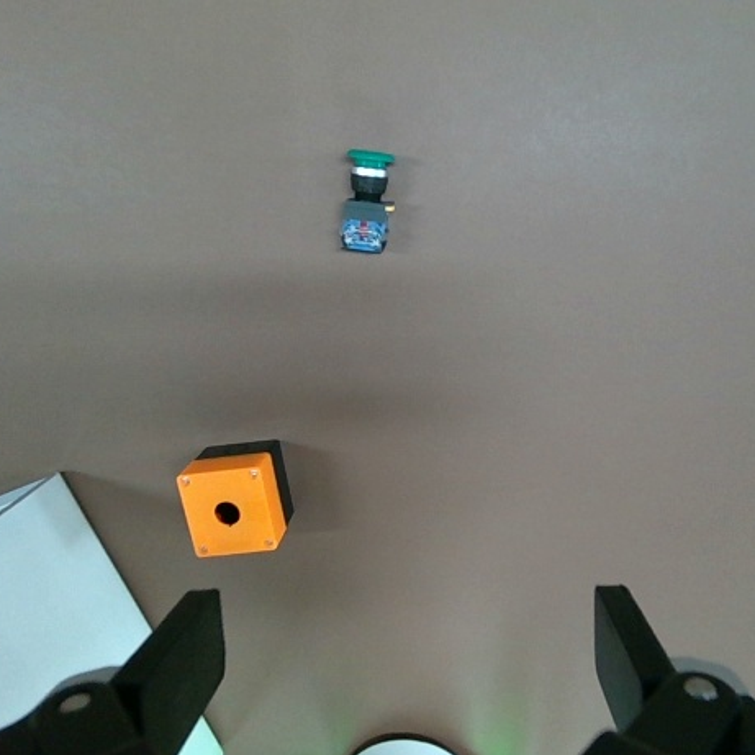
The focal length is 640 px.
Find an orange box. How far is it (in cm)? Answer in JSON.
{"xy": [235, 488], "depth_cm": 52.6}
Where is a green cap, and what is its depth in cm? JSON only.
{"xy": [366, 159], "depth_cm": 49.4}
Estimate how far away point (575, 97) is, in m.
0.502
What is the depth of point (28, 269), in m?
0.542
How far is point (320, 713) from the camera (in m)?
0.666
